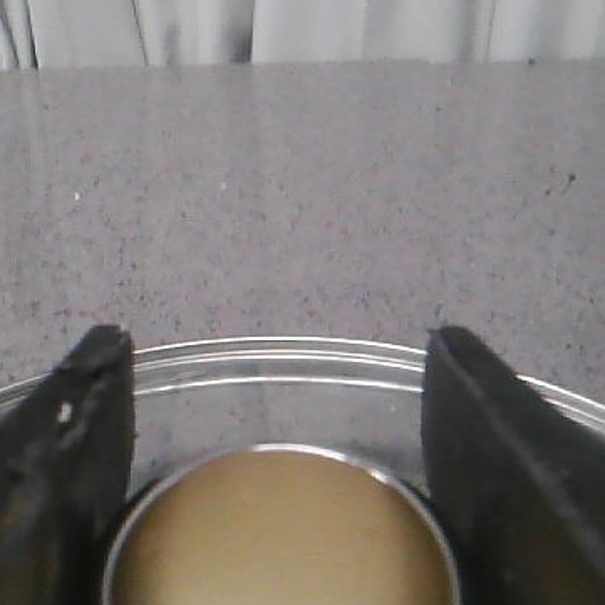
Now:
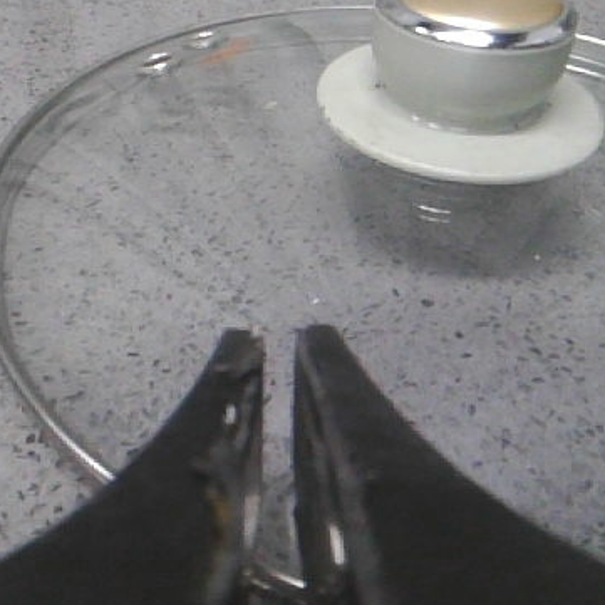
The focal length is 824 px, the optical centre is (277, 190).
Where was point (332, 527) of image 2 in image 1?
on the gripper
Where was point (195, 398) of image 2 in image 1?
on the gripper
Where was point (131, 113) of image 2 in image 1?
hidden
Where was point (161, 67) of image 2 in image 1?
hidden
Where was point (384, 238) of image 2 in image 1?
out of view
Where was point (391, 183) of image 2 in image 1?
hidden
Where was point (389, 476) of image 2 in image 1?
on the gripper
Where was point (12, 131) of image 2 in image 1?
out of view
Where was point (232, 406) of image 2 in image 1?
on the gripper
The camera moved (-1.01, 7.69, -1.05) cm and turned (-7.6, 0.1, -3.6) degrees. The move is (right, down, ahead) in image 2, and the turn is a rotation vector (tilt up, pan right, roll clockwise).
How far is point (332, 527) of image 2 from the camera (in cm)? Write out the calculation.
In image 1: it moves with the camera, so can't triangulate
Depth ≈ 7.4 cm
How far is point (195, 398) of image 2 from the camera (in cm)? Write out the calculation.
In image 1: it moves with the camera, so can't triangulate
Depth ≈ 9.1 cm
